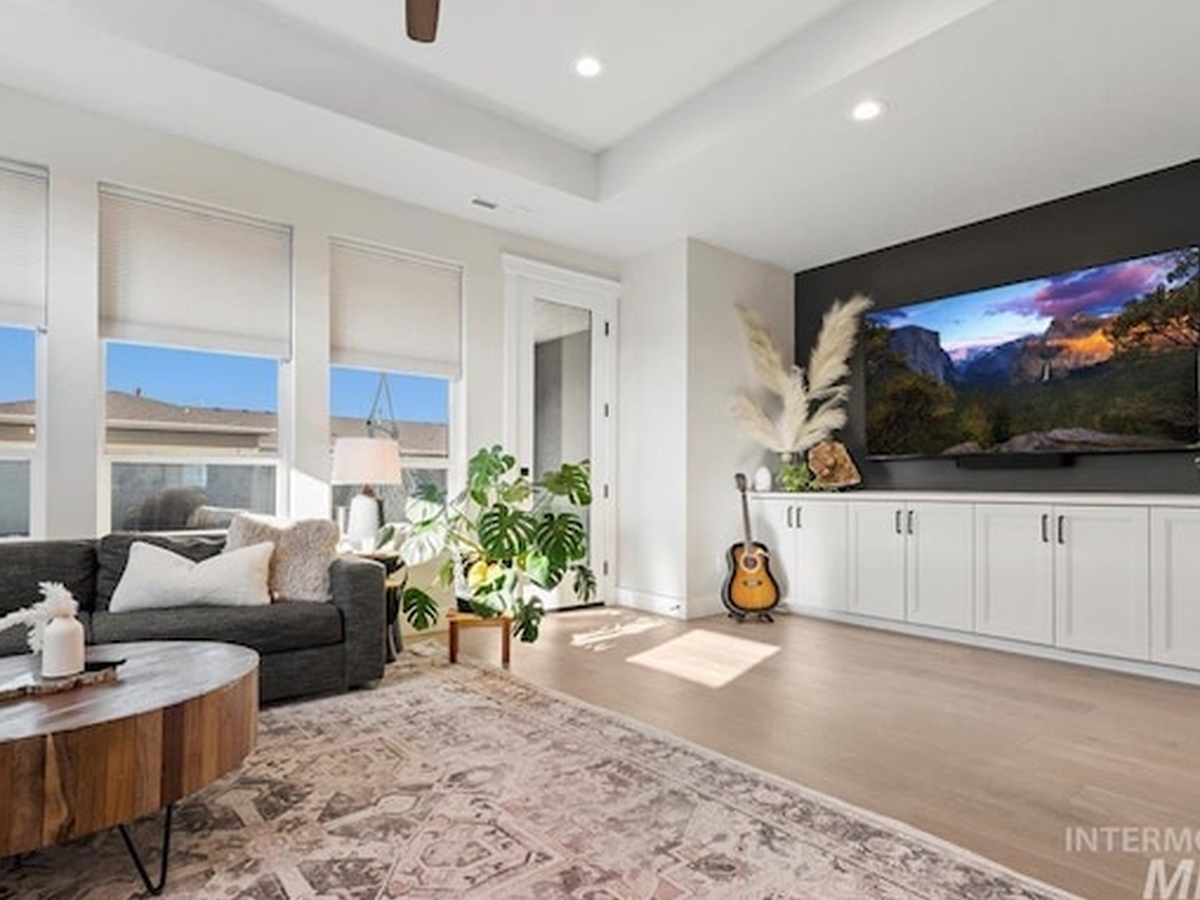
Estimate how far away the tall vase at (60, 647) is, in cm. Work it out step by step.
Edges: (62, 617), (62, 678)
Actual size ~ 17.0 cm
Size in pixels = 678 - 617 = 61 px
Focal length ~ 680 px
Depth = focal length * actual size / size in pixels = 680 * 17.0 / 61 = 189.5 cm
